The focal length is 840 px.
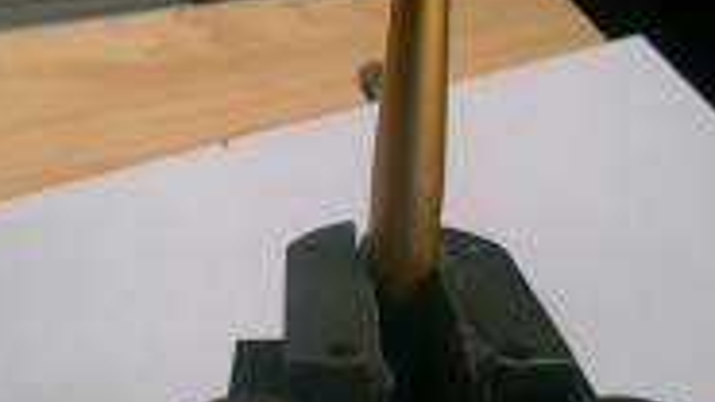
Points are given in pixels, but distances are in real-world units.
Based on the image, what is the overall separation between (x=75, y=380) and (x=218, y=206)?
0.103m

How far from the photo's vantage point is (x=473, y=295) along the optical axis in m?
0.092

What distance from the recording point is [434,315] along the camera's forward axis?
0.098 meters

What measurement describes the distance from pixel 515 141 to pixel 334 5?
141 millimetres

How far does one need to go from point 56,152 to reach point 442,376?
0.982ft

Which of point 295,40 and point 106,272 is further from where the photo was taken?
point 295,40

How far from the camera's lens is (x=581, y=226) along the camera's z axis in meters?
0.456

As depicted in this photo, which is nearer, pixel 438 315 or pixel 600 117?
pixel 438 315

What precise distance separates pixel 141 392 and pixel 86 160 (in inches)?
4.88

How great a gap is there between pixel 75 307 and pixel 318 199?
12.8 cm

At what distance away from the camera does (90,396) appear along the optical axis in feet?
0.878

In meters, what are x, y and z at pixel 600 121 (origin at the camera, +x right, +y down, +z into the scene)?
(0.149, -0.047, 0.534)

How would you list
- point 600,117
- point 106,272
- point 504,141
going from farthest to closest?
point 600,117, point 504,141, point 106,272

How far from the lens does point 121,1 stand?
1570mm

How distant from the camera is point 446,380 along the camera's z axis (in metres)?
0.090

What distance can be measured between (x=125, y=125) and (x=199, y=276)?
0.101 m

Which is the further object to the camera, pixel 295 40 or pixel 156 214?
pixel 295 40

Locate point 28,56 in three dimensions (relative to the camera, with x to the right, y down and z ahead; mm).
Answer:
(-151, -66, 384)

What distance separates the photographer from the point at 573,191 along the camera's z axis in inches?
18.66

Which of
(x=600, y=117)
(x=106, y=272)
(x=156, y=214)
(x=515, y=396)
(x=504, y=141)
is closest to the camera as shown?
(x=515, y=396)

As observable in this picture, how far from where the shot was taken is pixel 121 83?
0.400 meters

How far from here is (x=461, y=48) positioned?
1.848 feet

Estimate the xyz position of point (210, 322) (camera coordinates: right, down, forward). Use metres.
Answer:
(-0.055, 0.046, 0.308)
